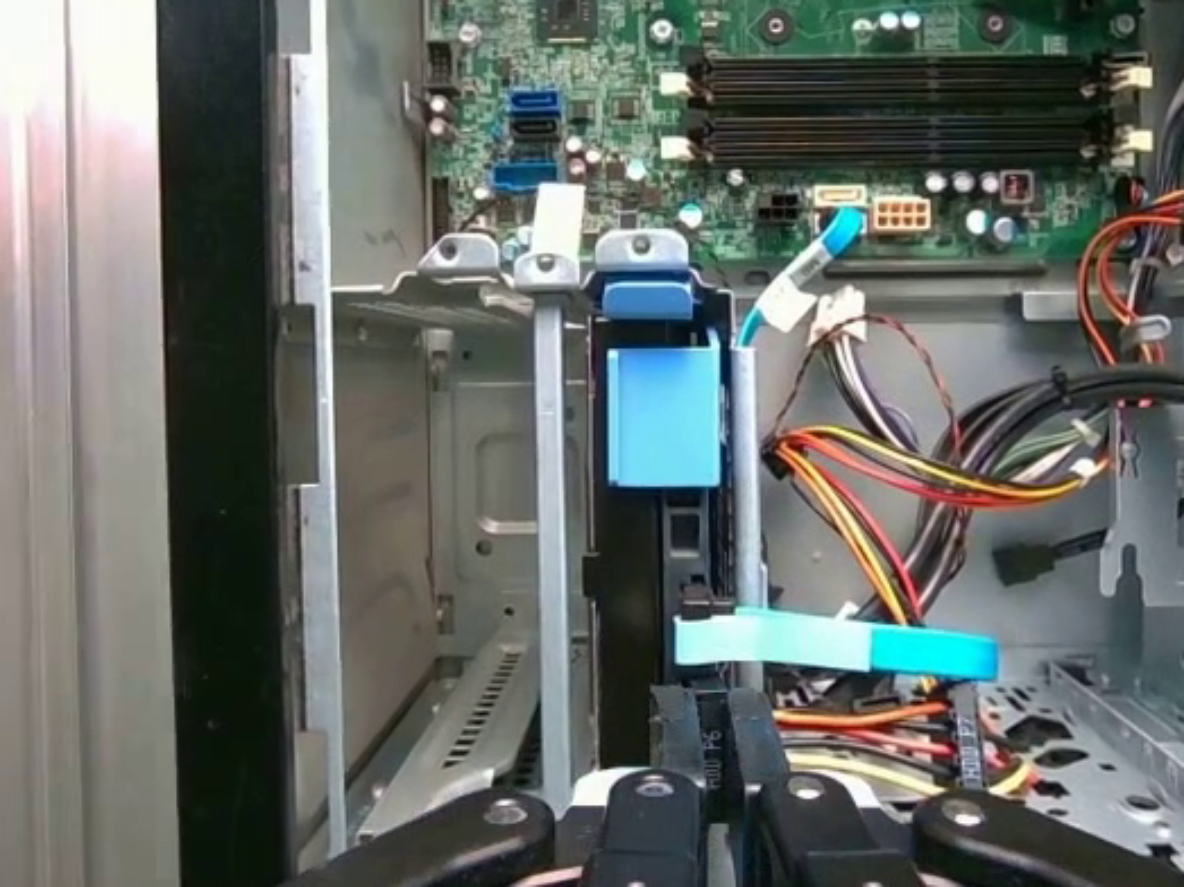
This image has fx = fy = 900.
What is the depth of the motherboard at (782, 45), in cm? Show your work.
True size ≈ 24.4 cm
Opposite edges: (429, 45), (1139, 45)
Size in the image = 1139 - 429 = 710 px
Distance from the camera = focal length * true size / size in the image = 900 * 24.4 / 710 = 30.9 cm
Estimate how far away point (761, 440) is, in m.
0.322
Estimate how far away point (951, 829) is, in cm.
10.1
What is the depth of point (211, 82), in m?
0.152
